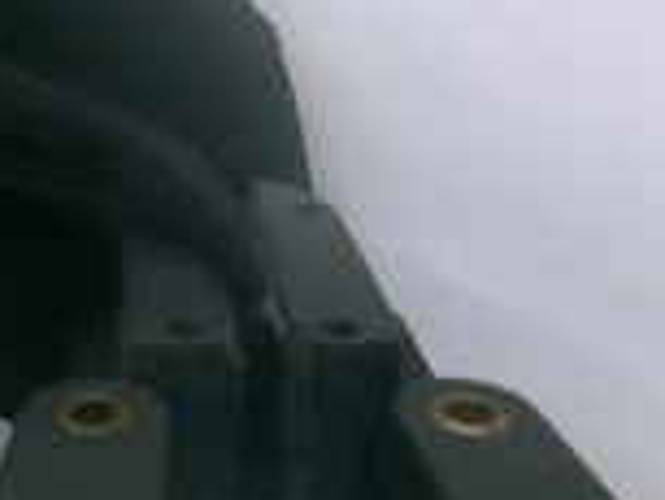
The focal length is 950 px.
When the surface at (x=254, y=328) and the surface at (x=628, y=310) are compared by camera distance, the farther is the surface at (x=628, y=310).
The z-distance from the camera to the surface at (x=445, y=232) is 172 mm.
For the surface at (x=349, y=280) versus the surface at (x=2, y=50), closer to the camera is the surface at (x=349, y=280).
